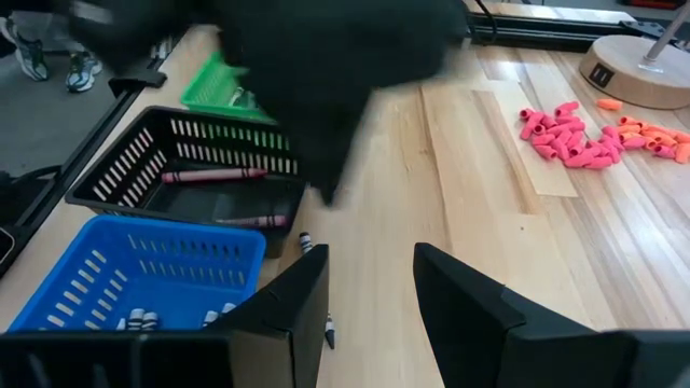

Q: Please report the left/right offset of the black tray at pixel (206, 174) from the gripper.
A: left by 13.3 centimetres
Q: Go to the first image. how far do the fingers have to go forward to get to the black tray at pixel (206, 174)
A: 20.3 centimetres
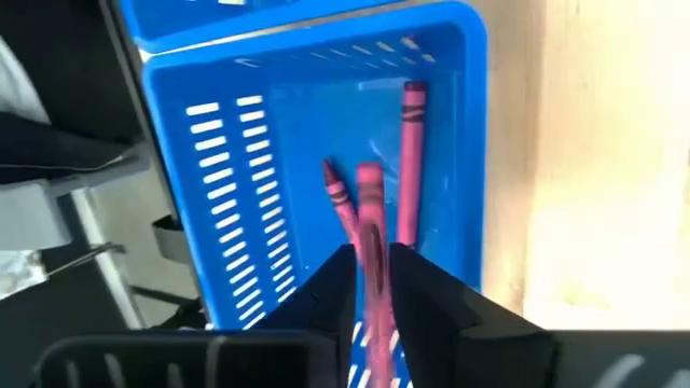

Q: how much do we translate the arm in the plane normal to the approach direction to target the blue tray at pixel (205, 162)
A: left by 6.5 centimetres, up by 2.0 centimetres
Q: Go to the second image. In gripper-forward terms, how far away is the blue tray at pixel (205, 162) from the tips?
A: 3.7 centimetres
